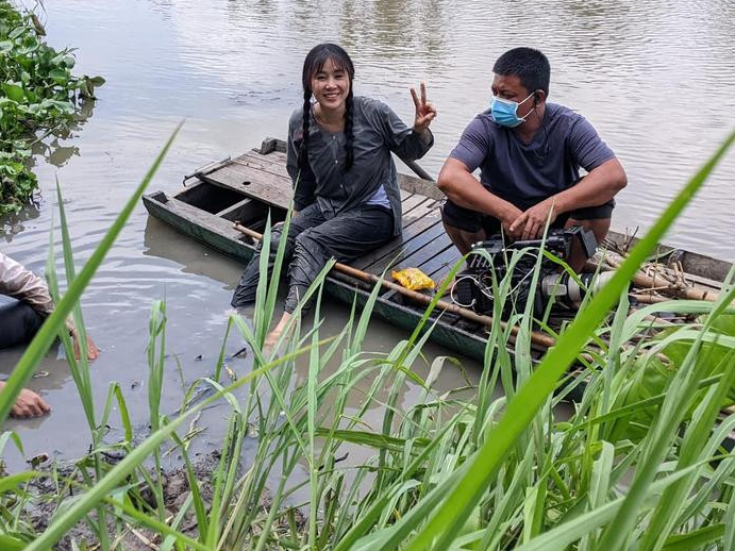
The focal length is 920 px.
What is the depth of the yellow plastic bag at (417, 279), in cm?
413.7
